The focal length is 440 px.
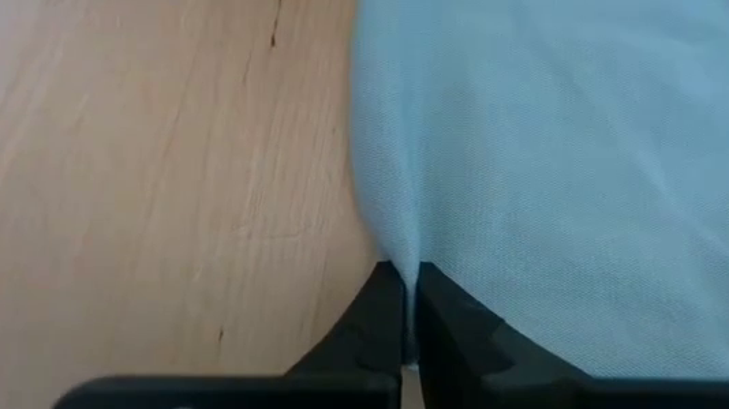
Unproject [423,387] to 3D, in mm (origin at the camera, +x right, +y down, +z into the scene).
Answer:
(11, 35, 84)

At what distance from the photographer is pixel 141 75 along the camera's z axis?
10.9cm

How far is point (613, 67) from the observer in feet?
0.409

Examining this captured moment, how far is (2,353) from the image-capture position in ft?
0.308

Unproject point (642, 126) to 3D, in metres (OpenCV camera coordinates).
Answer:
(0.075, -0.021, 0.123)

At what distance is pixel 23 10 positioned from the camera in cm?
10.9

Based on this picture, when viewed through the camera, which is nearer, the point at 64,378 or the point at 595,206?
the point at 64,378

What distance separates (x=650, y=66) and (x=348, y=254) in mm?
99

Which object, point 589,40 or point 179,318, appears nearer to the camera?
point 179,318

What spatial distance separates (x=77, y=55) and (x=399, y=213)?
89 mm

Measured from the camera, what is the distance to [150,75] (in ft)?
0.357

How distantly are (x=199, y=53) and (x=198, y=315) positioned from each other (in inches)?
2.53

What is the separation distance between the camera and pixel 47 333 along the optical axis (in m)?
0.095

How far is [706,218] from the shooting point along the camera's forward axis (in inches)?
4.70

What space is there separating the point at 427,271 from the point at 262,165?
46 mm

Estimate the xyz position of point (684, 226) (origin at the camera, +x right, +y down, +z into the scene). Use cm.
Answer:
(8.4, 0.6, 11.8)

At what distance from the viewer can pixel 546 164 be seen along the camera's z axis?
11.8 cm

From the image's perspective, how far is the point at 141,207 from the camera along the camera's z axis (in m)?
0.102

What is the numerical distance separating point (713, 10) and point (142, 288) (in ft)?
0.562
